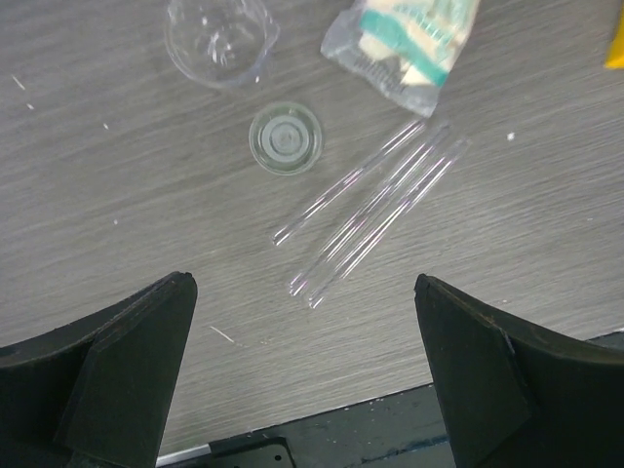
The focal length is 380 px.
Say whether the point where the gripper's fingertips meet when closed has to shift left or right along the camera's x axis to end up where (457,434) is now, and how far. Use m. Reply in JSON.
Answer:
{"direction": "right", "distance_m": 0.045}

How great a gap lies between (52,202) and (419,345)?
0.323 m

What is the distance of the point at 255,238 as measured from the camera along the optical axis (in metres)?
0.306

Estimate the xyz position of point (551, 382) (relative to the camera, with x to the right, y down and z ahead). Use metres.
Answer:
(0.042, 0.026, 0.067)

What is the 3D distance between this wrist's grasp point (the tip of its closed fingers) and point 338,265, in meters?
0.165

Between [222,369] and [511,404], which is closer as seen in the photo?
[511,404]

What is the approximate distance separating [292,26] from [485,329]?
0.254 metres

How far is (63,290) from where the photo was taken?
1.032ft

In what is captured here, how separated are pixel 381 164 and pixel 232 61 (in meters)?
0.133

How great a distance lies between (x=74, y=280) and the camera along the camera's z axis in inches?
12.30

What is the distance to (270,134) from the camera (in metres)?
0.288

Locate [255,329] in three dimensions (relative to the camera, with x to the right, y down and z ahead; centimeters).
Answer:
(-4.8, 7.9, 32.5)

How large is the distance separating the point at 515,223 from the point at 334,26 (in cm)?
20.4

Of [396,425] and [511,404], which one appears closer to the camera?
[511,404]

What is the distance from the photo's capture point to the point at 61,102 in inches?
11.04

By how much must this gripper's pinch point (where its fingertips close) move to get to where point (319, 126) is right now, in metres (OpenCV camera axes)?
(0.008, -0.100, 0.138)

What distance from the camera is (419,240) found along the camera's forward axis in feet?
1.012

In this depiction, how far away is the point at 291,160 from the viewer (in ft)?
0.960

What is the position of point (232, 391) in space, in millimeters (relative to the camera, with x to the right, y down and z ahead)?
(-71, 138, 339)

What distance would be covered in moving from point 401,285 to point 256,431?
0.619 ft

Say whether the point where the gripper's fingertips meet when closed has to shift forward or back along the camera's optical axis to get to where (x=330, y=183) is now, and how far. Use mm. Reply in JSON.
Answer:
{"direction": "forward", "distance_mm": 148}

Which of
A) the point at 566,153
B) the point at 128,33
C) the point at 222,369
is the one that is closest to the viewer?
the point at 128,33

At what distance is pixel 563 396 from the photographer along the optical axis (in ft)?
0.210

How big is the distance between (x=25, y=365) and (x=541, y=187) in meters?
0.335

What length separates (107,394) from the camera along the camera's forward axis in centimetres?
8.5

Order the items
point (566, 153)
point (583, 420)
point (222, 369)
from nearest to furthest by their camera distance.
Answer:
1. point (583, 420)
2. point (566, 153)
3. point (222, 369)

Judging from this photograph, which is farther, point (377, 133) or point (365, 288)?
point (365, 288)
